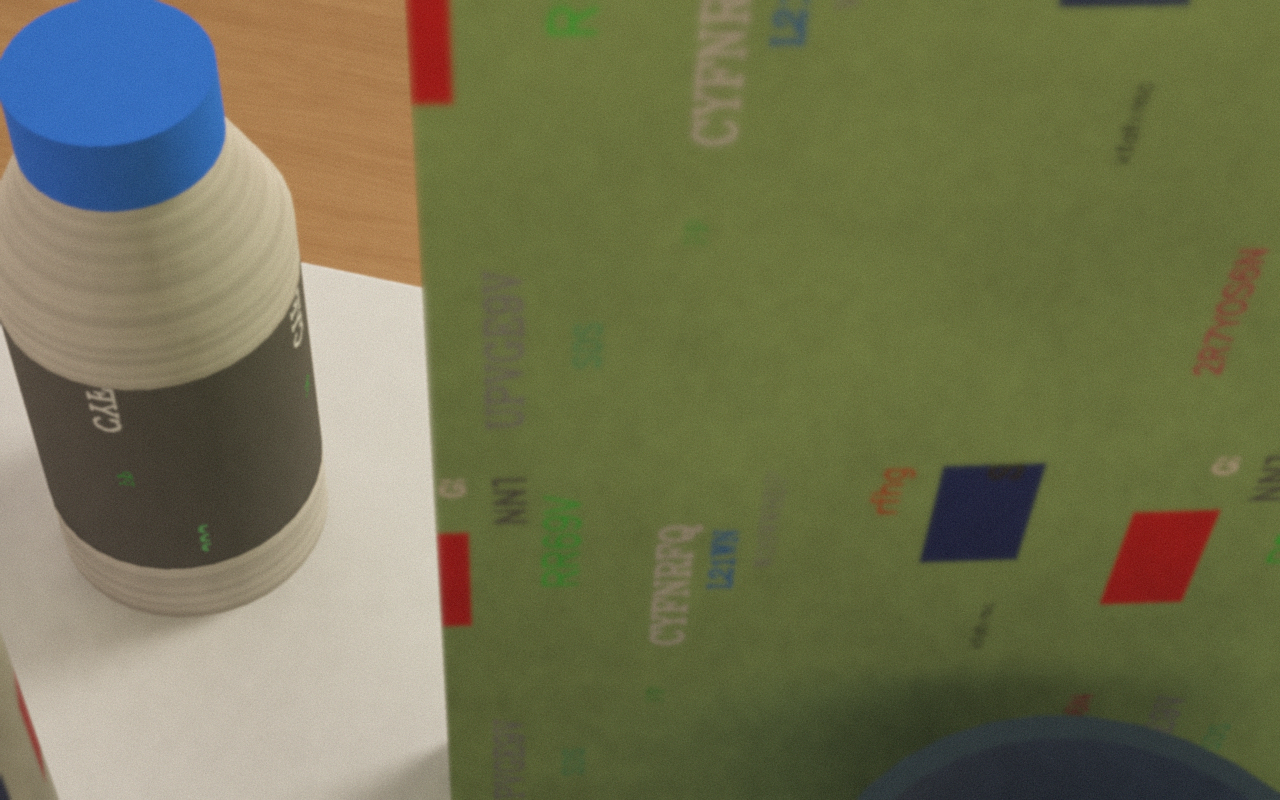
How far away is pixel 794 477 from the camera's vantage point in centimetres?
22.9

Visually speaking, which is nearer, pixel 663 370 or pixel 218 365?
pixel 663 370

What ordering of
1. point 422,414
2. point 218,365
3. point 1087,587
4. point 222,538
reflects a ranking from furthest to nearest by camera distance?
point 422,414
point 222,538
point 218,365
point 1087,587

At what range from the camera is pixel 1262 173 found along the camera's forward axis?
19.7 cm

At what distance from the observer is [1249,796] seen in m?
0.250

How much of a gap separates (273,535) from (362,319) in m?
0.063

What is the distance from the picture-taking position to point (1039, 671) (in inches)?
10.38

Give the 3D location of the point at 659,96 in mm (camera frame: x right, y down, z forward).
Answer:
(2, -25, 185)

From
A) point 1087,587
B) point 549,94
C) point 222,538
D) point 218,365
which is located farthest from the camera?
point 222,538

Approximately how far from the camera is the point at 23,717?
265 mm

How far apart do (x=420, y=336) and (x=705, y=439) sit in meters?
0.201

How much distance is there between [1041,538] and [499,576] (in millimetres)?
59

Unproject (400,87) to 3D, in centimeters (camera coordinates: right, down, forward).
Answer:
(-17.2, -22.5, 160.0)

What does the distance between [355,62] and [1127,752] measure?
141.3 centimetres

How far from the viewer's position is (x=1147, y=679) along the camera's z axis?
0.267m

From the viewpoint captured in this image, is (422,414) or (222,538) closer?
(222,538)

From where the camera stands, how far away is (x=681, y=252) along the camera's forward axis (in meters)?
0.201

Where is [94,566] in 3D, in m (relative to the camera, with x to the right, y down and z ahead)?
(-0.092, 0.028, 0.373)

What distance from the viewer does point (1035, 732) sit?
25.4 centimetres

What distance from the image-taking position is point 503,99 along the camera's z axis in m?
0.184

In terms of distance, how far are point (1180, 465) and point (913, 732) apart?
0.058m

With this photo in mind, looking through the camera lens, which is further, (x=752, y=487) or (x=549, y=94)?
(x=752, y=487)

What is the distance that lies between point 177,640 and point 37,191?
93 mm
